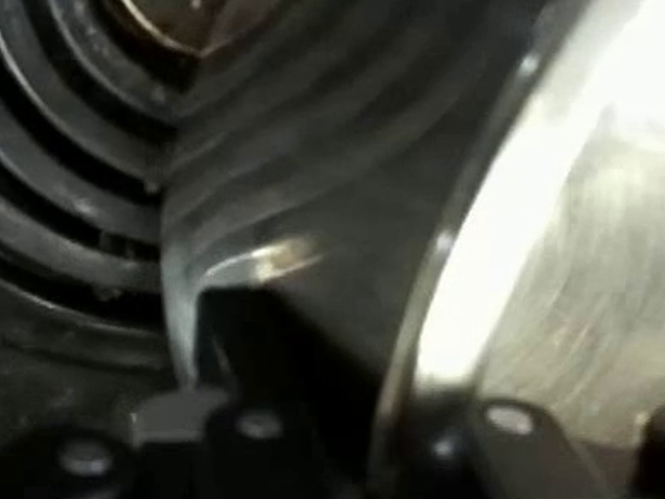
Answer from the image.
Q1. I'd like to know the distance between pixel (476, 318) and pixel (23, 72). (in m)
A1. 0.127 metres

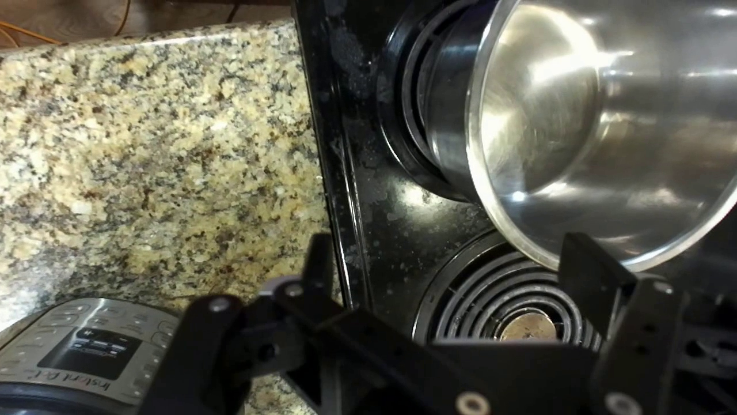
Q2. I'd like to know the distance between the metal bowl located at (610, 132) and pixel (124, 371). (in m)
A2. 0.398 metres

